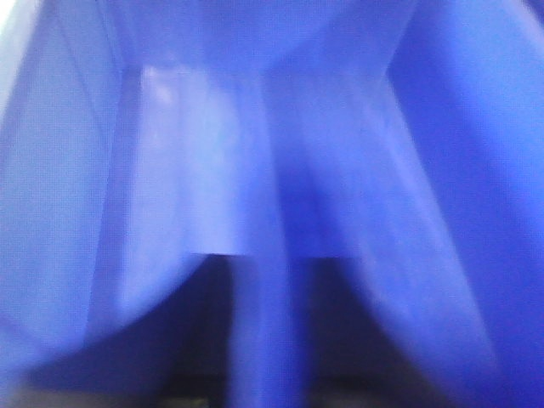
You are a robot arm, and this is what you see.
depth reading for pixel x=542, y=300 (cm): 28.0
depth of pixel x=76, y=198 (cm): 29.9
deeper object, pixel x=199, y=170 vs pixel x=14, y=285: pixel x=199, y=170
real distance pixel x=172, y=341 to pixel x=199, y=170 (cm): 32.6
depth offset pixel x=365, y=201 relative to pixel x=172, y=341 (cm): 32.1
